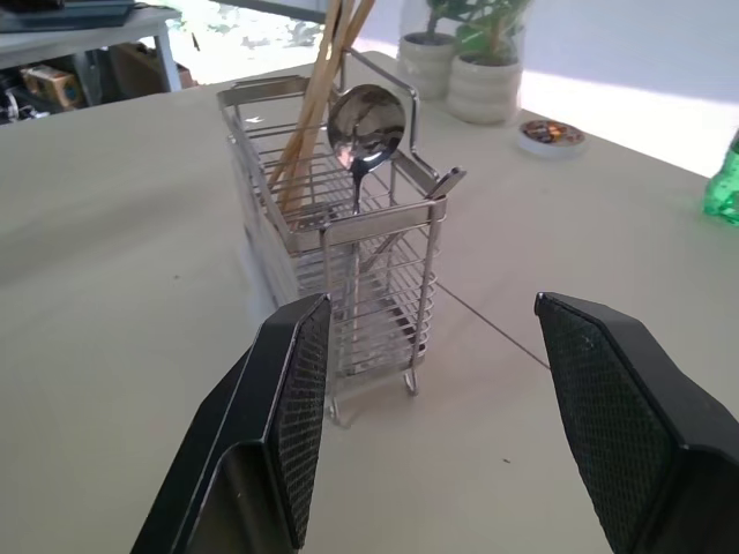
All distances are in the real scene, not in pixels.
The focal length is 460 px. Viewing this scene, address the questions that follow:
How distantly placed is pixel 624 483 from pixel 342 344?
0.22m

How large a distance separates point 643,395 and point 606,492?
0.75 inches

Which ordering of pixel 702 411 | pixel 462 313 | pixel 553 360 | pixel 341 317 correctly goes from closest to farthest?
1. pixel 702 411
2. pixel 553 360
3. pixel 341 317
4. pixel 462 313

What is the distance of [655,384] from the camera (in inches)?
2.52

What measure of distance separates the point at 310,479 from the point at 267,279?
31.0 cm

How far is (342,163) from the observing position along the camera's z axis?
0.25m

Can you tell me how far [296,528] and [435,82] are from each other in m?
0.69

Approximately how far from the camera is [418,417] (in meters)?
0.29

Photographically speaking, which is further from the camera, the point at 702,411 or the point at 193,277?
the point at 193,277

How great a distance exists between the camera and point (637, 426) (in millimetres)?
63

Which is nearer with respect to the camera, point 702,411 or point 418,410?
point 702,411

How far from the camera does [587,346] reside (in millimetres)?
78

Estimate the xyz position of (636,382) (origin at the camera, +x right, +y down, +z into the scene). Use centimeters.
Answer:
(3.9, 1.5, 6.5)

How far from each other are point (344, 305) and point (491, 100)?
49.9cm

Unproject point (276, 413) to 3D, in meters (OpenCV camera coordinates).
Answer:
(-0.012, 0.019, 0.062)

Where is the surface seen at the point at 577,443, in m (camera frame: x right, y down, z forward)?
(0.038, 0.030, 0.080)

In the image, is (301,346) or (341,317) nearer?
(301,346)

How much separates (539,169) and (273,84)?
356mm

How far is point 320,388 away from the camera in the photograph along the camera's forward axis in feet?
0.28

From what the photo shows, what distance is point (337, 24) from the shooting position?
28.3 centimetres

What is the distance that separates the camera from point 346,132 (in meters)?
0.24

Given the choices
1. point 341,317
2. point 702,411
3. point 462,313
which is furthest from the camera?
point 462,313

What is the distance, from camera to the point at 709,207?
0.47 metres
